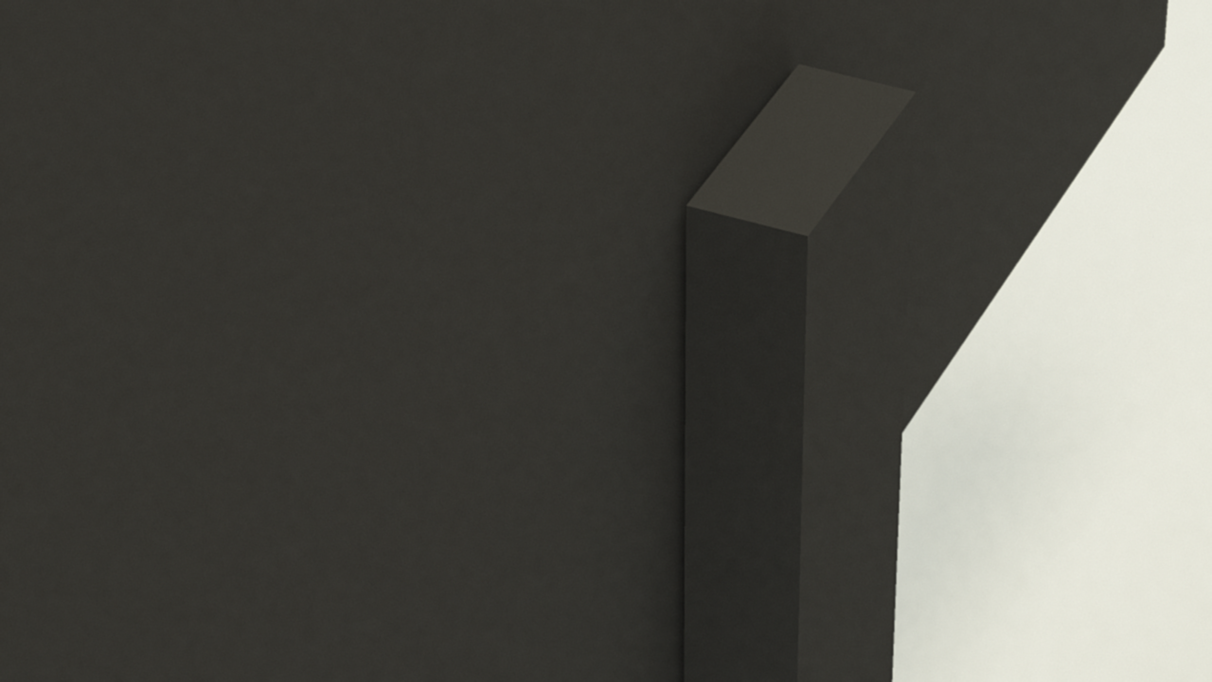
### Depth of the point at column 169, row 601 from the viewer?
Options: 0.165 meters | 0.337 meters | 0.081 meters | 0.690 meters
0.690 meters

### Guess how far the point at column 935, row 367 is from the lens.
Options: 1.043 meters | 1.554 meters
1.043 meters

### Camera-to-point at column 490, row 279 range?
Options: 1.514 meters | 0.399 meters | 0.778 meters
0.778 meters

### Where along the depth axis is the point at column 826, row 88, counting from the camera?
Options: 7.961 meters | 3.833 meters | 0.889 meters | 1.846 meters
0.889 meters

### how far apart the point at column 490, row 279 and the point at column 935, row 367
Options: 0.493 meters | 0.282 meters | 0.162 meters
0.282 meters

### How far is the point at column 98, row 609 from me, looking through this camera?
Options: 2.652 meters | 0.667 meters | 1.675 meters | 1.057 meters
0.667 meters

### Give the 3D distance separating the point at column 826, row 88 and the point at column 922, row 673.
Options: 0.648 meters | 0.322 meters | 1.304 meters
0.322 meters

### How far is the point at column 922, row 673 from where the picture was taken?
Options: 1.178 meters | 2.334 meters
1.178 meters

